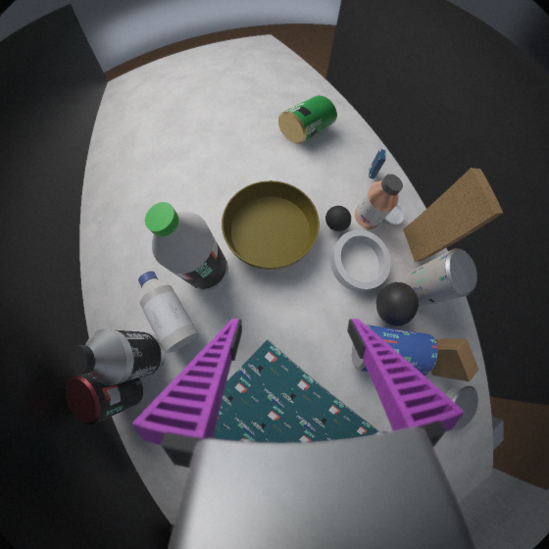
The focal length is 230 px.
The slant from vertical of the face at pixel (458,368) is 1 degree.
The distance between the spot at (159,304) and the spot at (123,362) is 9.7 centimeters.
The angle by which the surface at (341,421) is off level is 0 degrees.
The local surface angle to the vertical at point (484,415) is 90 degrees.
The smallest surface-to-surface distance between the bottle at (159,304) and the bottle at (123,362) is 1.2 centimeters.
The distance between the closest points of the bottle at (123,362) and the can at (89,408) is 0.6 centimeters.
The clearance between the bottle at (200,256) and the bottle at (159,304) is 2.3 centimeters.
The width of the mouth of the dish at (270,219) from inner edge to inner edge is 14.1 centimeters.
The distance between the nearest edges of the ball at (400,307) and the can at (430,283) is 0.5 centimeters.
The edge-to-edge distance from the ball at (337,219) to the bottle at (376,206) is 1.9 centimeters.
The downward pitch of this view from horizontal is 76 degrees.
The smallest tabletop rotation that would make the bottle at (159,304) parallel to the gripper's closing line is 54 degrees.
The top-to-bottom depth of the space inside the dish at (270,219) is 3.3 centimeters.
